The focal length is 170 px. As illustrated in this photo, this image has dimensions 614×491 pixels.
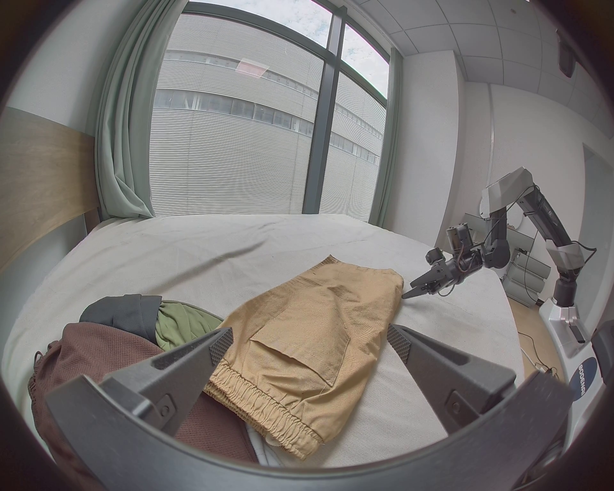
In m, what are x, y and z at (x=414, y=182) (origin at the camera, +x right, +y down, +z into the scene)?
(1.283, -0.760, 1.680)

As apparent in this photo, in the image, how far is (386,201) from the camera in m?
1.892

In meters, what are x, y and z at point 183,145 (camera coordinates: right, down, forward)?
(-0.748, -0.609, 0.768)

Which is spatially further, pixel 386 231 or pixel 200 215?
pixel 386 231

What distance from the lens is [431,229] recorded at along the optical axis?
1643 mm

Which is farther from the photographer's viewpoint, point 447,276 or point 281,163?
point 281,163

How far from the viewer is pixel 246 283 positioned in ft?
1.198

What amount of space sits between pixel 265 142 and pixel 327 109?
65.6 cm

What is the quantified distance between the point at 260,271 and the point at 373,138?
208.8 cm

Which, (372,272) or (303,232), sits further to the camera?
(303,232)

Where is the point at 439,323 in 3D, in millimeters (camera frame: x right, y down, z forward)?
(313, 183, 303)

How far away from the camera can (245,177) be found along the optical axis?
3.626 ft

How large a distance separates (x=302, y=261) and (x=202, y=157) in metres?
0.955

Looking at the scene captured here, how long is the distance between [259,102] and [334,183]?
98.4cm

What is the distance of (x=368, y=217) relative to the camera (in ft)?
6.757

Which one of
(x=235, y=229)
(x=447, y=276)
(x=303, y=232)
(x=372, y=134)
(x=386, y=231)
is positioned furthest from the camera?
(x=372, y=134)

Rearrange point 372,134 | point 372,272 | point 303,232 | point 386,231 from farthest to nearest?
point 372,134 → point 386,231 → point 303,232 → point 372,272

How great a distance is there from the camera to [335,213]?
1.728 meters

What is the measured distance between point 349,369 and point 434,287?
29.1cm

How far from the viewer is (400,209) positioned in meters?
1.871

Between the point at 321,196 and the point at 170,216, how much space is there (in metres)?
1.230

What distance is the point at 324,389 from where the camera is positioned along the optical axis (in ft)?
0.466

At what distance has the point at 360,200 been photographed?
1909mm
